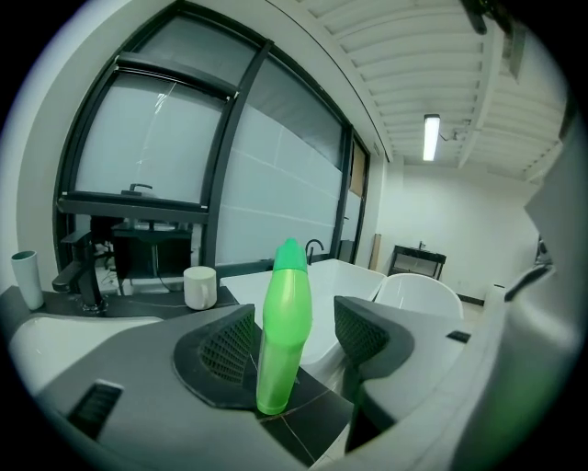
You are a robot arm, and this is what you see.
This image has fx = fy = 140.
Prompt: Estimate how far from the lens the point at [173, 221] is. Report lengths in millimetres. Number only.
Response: 592

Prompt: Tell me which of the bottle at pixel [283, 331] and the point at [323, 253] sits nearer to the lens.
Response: bottle at pixel [283, 331]

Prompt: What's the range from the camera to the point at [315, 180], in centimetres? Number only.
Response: 146.8

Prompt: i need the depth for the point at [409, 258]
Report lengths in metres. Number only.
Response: 2.471

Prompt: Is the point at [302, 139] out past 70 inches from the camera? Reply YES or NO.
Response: NO

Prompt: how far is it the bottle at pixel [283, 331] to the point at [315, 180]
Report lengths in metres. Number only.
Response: 1.536

